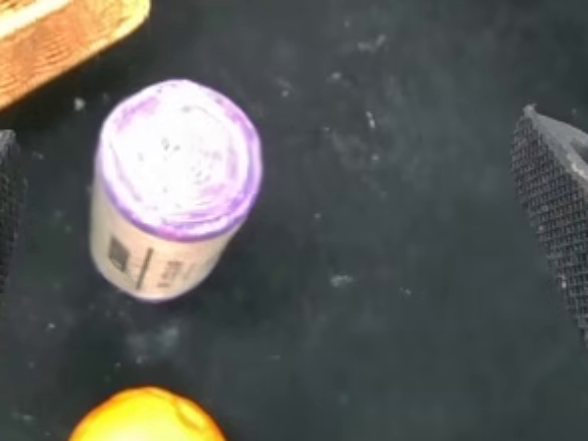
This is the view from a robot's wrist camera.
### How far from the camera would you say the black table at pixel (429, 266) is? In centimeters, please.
38.0

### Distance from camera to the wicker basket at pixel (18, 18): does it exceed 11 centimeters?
yes

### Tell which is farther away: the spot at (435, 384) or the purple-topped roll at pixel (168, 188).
spot at (435, 384)

